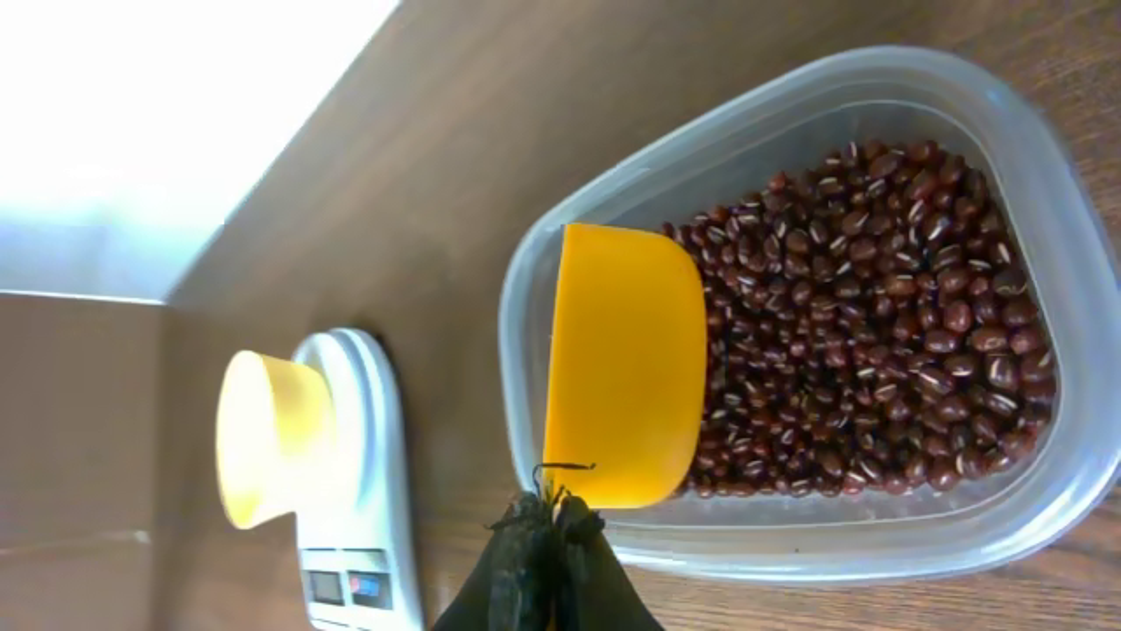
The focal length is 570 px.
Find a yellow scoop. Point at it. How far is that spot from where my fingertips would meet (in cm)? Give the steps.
Where the fingertips would meet: at (554, 523), depth ≈ 9.5 cm
Yellow scoop: at (624, 405), depth ≈ 10.8 cm
Ahead = object depth - fingertip depth = 10.8 - 9.5 = 1.3 cm
Right of the fingertips ≈ 1.3 cm
Down from the fingertips ≈ -1.8 cm
Total distance = √(ahead² + right² + down²) = √(1.3² + 1.3² + (-1.8)²) = 2.6 cm
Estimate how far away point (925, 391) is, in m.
0.143
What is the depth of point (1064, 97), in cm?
16.0
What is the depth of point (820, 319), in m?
0.166
